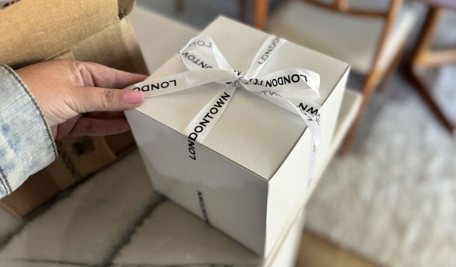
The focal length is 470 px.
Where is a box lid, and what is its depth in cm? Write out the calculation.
Location: (246, 110)
Opposite edges: (138, 110), (337, 83)
Size in the image = √((337 − 138)² + (110 − 83)²) = 201 px
Actual size ≈ 14.4 cm
Distance = focal length × actual size ÷ size in the image = 470 × 14.4 ÷ 201 = 33.7 cm
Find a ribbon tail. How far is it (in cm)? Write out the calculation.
Location: (180, 81)
Opposite edges: (125, 88), (232, 71)
Size in the image = √((232 − 125)² + (88 − 71)²) = 108 px
Actual size ≈ 7.9 cm
Distance = focal length × actual size ÷ size in the image = 470 × 7.9 ÷ 108 = 34.4 cm
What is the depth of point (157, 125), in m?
0.333
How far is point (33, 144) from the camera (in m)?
0.333
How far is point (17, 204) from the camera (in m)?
0.393
